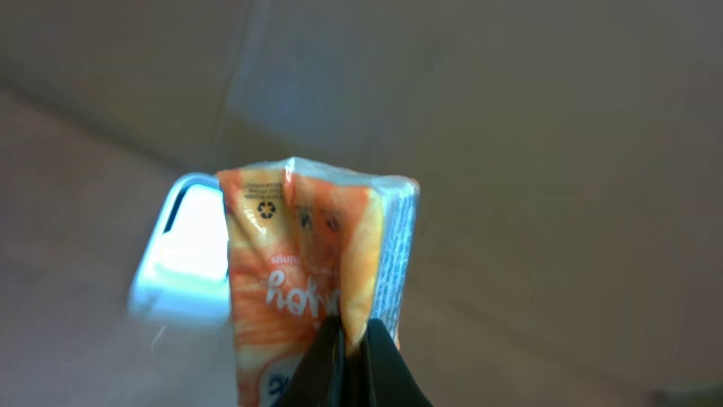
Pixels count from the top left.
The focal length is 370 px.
Which lies at a shorter distance from the camera: pixel (196,326) or pixel (331,52)? pixel (331,52)
Could you estimate how far pixel (417,42) is from the camera, in inches? Round it. 11
Camera distance of pixel (508,251), in inches? Round it. 17
camera to pixel (467,86) distance pls
I need it in inches. Round it. 12
please estimate depth for pixel (280,336)
I need it in inches. Round it. 4
